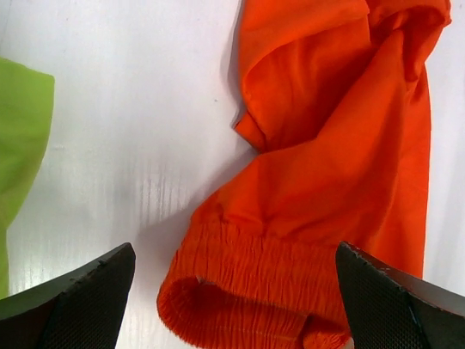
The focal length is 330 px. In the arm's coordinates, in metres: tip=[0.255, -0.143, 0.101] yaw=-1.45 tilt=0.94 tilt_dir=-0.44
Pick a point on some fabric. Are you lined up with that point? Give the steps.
Fabric: pixel (6, 98)
Going straight down, the gripper lands at: (156, 220)
Gap right in the image: about -0.078 m
Gap up in the image: about 0.065 m
Image right, in the arm's axes = (cos(yaw), sin(yaw)) = (cos(-1.45), sin(-1.45)) = (0.121, -0.993)
Image up, in the arm's axes = (-sin(yaw), cos(yaw)) = (0.993, 0.121)
Move = gap right * image right + gap up * image up = -0.078 * (0.121, -0.993) + 0.065 * (0.993, 0.121) = (0.055, 0.085) m
New position = tip + move = (0.255, -0.143) + (0.055, 0.085) = (0.310, -0.058) m
Length of the move = sqrt(0.055^2 + 0.085^2) = 0.101 m
Lined up (within 0.02 m)? 0.101 >= 0.02, so no
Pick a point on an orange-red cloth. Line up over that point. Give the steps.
Orange-red cloth: pixel (336, 122)
Going straight down, the gripper lands at: (156, 220)
Gap right in the image: about 0.128 m
Gap up in the image: about 0.067 m
Image right, in the arm's axes = (cos(yaw), sin(yaw)) = (cos(-1.45), sin(-1.45)) = (0.121, -0.993)
Image up, in the arm's axes = (-sin(yaw), cos(yaw)) = (0.993, 0.121)
Move = gap right * image right + gap up * image up = 0.128 * (0.121, -0.993) + 0.067 * (0.993, 0.121) = (0.082, -0.119) m
New position = tip + move = (0.255, -0.143) + (0.082, -0.119) = (0.337, -0.262) m
Length of the move = sqrt(0.082^2 + (-0.119)^2) = 0.145 m
Lined up to begin with (within 0.02 m)? 0.145 >= 0.02, so no
